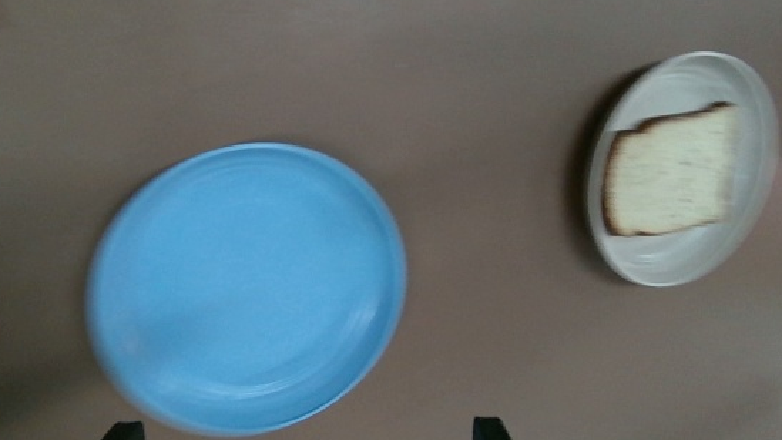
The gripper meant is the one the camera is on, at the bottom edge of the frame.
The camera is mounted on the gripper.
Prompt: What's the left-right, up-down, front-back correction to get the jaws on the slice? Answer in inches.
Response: 11.0 inches right, 3.2 inches up and 11.9 inches forward.

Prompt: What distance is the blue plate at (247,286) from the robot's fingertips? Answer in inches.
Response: 8.4 inches.

